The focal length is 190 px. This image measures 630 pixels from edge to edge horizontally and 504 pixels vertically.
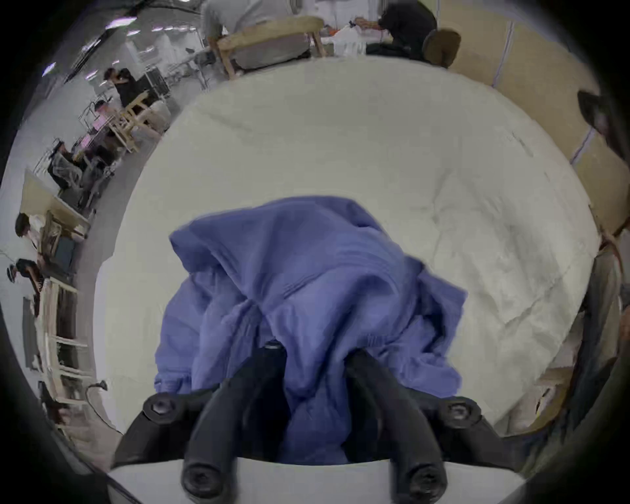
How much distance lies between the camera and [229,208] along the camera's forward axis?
8.69 inches

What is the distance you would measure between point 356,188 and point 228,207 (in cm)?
16.4

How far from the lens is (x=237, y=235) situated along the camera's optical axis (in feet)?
0.337

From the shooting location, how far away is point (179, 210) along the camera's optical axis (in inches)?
9.11

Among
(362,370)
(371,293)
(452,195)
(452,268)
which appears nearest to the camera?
(362,370)

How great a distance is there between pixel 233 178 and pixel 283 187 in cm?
8.6

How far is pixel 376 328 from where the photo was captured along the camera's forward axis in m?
0.086

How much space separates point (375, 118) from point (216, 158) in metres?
0.297

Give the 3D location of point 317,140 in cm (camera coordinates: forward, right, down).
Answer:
(26.0, 0.3, -17.8)

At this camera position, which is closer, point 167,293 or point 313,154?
point 167,293

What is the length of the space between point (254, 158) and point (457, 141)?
379 millimetres

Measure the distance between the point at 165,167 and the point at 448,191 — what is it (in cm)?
53.0

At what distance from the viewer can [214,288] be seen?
0.112 m

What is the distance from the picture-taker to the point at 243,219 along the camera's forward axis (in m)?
0.105

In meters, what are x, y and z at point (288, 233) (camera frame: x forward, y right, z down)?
(0.103, -0.015, -0.011)

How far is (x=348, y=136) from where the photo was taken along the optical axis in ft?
0.850

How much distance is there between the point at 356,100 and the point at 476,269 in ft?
1.322

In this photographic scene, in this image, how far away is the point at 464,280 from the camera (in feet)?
0.531

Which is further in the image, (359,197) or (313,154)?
(313,154)

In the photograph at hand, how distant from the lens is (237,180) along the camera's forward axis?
0.785 feet

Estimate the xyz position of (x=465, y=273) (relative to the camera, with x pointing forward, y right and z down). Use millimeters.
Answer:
(164, 167, 23)

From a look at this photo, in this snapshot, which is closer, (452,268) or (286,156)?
(452,268)

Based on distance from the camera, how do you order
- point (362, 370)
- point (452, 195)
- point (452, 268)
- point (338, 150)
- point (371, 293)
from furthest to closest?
point (338, 150)
point (452, 195)
point (452, 268)
point (371, 293)
point (362, 370)
